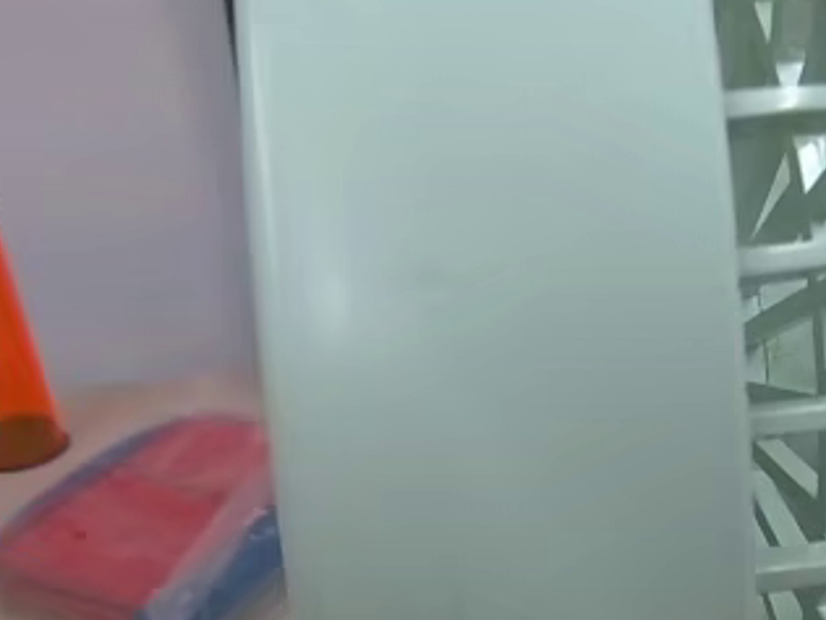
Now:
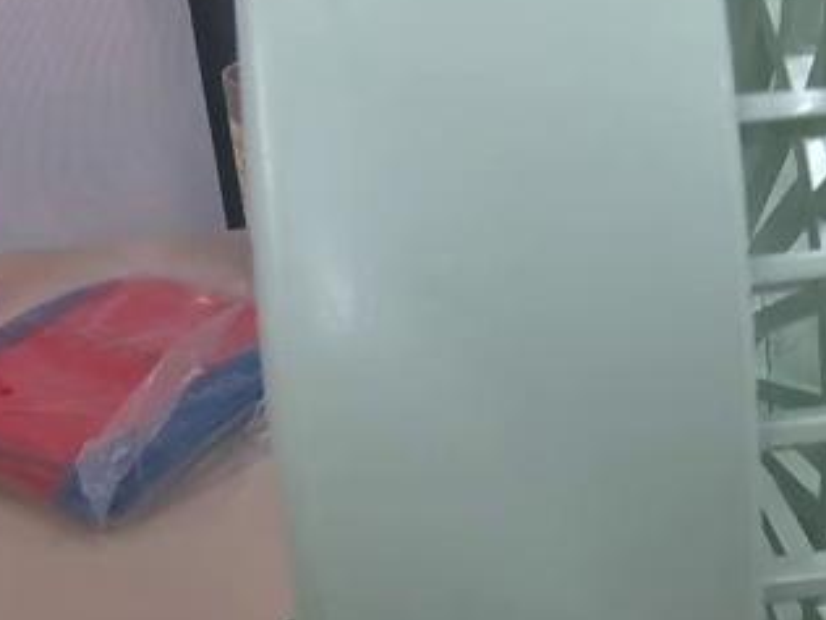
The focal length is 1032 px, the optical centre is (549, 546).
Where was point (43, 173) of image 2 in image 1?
[114, 315]
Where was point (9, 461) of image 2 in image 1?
[82, 603]
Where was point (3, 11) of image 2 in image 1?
[81, 171]
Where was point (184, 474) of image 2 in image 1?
[247, 610]
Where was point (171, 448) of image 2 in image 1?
[235, 586]
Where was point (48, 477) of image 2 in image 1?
[119, 618]
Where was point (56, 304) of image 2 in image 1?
[127, 447]
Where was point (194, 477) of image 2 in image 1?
[256, 612]
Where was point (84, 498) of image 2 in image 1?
out of view
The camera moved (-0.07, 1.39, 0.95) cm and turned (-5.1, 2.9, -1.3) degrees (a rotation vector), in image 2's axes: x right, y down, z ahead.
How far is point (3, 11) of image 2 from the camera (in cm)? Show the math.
Match in image 1: (81, 171)
Lens distortion: too large to triangulate
Depth by eye ≈ 56.9 cm
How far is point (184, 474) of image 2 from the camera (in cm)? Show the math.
Match in image 1: (247, 610)
Lens distortion: small
Corrected for the turn = (247, 610) rotated by (5.1, -2.9, 1.3) degrees = (189, 511)
Shift in y = 511 − 474 = 37 px
Pixels from centre = 511 − 546 = -35 px
Depth = (focal length × move down − pixels from centre × move ahead) ÷ shift = (1032 × 1.39 − (-35) × 0.95) ÷ 37 = (1434.48 − (-33.25)) ÷ 37 = 1467.73 ÷ 37 = 39.7 cm
